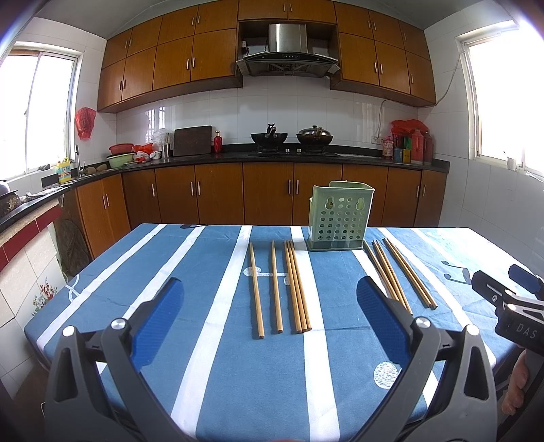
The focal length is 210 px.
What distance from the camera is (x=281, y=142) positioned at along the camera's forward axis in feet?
5.377

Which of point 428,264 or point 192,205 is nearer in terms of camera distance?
point 428,264

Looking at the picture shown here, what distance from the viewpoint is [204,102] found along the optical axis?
5.915 ft

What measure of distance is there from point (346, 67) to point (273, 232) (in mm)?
1710

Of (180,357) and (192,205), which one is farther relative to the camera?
(192,205)

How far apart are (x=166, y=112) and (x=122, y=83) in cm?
64.5

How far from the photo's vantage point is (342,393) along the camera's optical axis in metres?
0.149

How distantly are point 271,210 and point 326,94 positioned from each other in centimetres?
132.5

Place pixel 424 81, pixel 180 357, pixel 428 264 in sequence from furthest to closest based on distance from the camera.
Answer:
1. pixel 424 81
2. pixel 428 264
3. pixel 180 357

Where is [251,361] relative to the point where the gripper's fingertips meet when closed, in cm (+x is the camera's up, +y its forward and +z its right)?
(-12.1, 6.4, -2.2)

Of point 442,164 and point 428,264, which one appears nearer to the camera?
point 428,264

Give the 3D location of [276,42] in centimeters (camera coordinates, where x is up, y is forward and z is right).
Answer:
(155.6, 131.7, 4.8)

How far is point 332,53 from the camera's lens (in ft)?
4.803

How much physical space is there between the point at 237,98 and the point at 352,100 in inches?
45.92

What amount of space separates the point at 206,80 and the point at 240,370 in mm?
1916

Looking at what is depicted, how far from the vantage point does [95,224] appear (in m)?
1.176

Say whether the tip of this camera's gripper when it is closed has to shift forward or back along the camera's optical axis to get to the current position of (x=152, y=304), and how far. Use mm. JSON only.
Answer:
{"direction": "back", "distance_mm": 51}

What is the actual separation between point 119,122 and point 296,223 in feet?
7.872

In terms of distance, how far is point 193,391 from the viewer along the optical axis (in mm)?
149

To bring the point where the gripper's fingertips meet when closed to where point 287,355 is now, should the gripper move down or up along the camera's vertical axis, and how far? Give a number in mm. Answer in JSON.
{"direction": "down", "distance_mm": 117}

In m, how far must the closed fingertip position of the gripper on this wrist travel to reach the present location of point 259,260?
0.276

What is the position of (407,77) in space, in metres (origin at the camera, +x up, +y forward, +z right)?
(1.396, 1.317, 1.313)

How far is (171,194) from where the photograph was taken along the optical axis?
1.550 meters

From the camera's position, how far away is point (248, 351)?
20.8cm

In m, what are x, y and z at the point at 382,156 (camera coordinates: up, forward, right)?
(0.697, 1.927, 1.186)

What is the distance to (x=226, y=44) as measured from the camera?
128.0 centimetres

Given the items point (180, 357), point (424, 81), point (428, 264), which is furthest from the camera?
point (424, 81)
